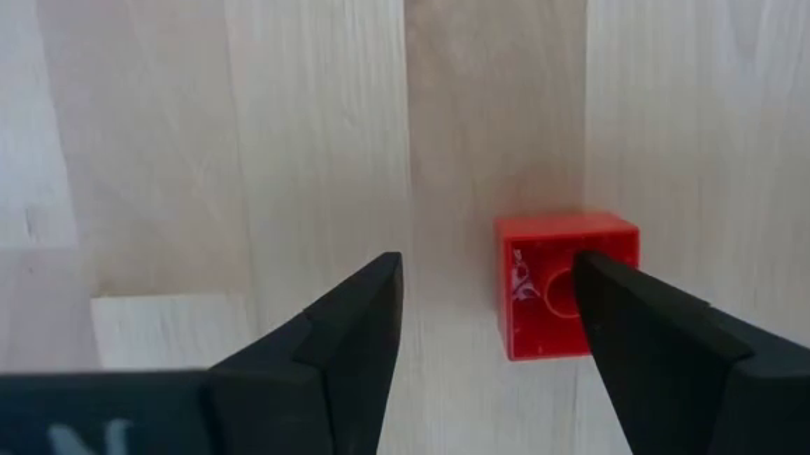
Relative to my fingers, the red block seen at column 568, row 284 is on my right.
From the hand camera's perspective, the red block seen at column 568, row 284 is offset from the gripper centerline by 0.5cm down.
The forward distance from the fingertips along the gripper's axis to the red block seen at column 568, row 284 is 0.6cm.
